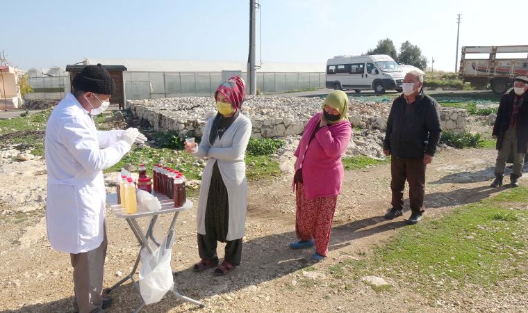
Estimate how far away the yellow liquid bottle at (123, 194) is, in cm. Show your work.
Edge pixels: (123, 177), (122, 208)
Real size ≈ 21.5 cm
Size in pixels = sqrt((123 - 122)^2 + (208 - 177)^2) = 31 px
Focal length ≈ 400 px
Distance from the camera = focal length * real size / size in pixels = 400 * 21.5 / 31 = 277.4 cm
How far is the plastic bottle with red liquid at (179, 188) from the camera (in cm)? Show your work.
Edge pixels: (179, 173), (179, 207)
Real size ≈ 24.1 cm
Size in pixels = 207 - 173 = 34 px
Distance from the camera = focal length * real size / size in pixels = 400 * 24.1 / 34 = 283.5 cm
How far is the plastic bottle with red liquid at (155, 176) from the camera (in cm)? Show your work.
Edge pixels: (155, 163), (155, 191)
Real size ≈ 22.5 cm
Size in pixels = 191 - 163 = 28 px
Distance from the camera = focal length * real size / size in pixels = 400 * 22.5 / 28 = 321.4 cm
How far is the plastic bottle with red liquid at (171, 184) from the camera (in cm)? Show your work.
Edge pixels: (172, 169), (169, 197)
Real size ≈ 21.7 cm
Size in pixels = sqrt((172 - 169)^2 + (197 - 169)^2) = 28 px
Distance from the camera = focal length * real size / size in pixels = 400 * 21.7 / 28 = 310.0 cm
